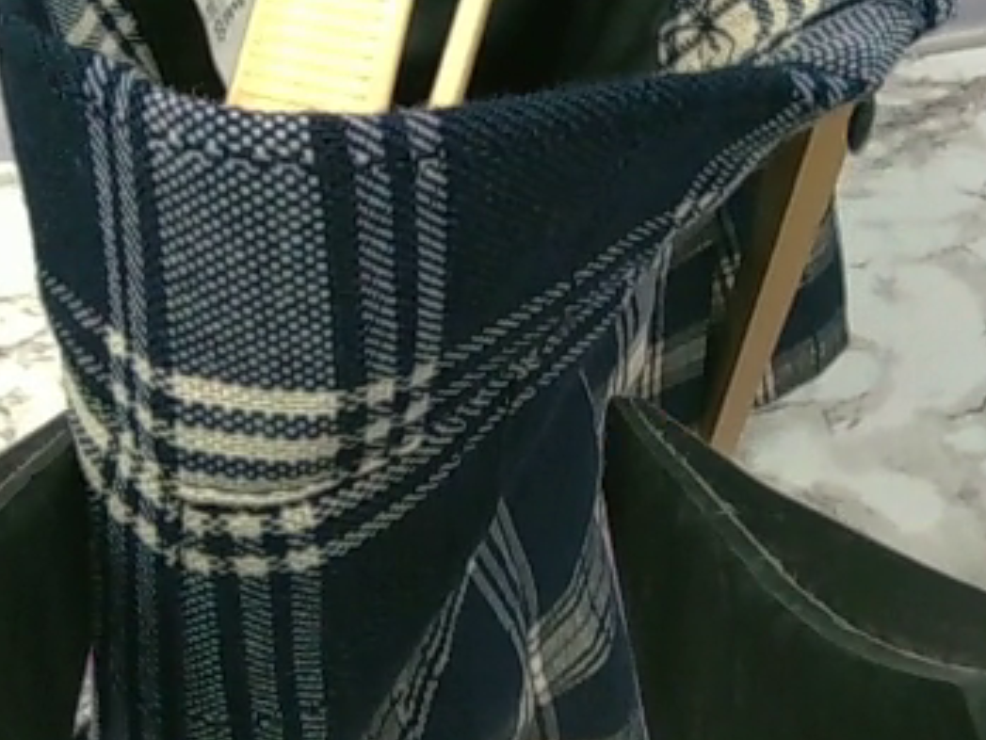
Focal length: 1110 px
Input: Suppose the image is cut in two down the middle and only the right piece is saved. Is the skirt at (340,247) in the saved piece?
Output: No.
Input: Is a right pan the correct fix for the skirt at (340,247) being off-centre?
Output: No.
